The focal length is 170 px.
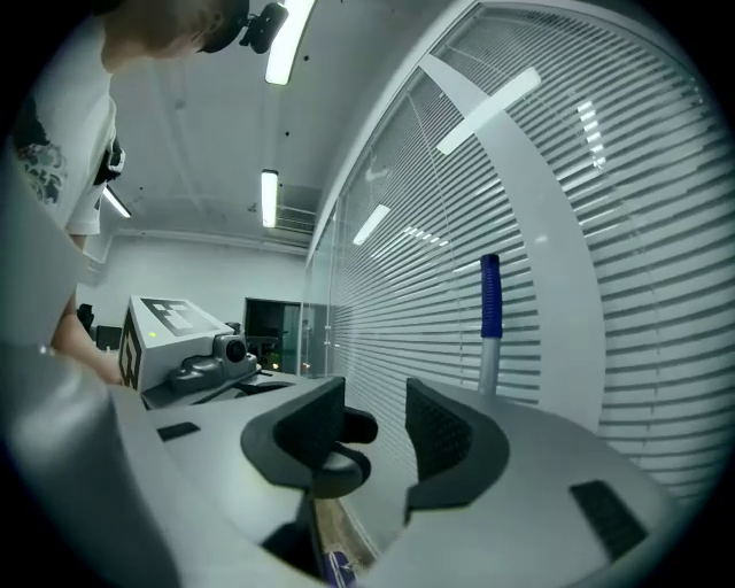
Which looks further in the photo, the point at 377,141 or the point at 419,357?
the point at 377,141

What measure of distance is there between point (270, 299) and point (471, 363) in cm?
401.4

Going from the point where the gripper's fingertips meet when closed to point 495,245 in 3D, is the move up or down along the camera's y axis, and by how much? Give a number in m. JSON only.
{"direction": "up", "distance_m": 0.144}

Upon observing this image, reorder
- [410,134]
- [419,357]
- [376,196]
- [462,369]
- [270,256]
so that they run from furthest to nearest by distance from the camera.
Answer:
[270,256] → [376,196] → [410,134] → [419,357] → [462,369]

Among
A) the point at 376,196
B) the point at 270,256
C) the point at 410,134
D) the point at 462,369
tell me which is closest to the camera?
the point at 462,369

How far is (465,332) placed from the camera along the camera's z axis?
0.321 metres

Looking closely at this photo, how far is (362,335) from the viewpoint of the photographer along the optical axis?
77.5 cm

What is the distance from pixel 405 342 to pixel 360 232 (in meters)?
0.676

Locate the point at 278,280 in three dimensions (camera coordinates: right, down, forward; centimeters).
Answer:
(-206.5, -27.6, 363.8)

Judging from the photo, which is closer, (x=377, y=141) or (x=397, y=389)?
(x=397, y=389)

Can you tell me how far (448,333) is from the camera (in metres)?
0.361

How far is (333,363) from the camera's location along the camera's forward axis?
3.613ft

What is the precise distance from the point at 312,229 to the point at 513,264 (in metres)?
3.782

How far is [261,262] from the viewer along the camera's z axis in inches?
137.09

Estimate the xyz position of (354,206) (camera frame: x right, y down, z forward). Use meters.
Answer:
(-0.105, -0.583, 1.085)

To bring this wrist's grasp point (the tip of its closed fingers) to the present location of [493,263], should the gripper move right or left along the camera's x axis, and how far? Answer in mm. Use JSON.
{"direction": "right", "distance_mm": 185}

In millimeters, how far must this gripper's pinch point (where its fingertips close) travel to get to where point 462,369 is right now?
302

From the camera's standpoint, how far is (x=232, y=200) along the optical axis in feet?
8.657

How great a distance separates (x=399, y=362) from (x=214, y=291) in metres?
4.137

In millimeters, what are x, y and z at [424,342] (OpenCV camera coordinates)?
(141, 129, 427)

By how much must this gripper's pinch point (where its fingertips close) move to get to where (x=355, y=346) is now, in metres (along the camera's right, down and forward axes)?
(-0.065, 0.211, 0.726)

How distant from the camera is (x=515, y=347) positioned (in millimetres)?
227

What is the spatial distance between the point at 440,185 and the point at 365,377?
753 millimetres

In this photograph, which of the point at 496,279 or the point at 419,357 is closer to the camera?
the point at 496,279

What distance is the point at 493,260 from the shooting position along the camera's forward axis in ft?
0.721

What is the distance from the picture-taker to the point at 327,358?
47.45 inches

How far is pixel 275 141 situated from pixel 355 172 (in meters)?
1.863
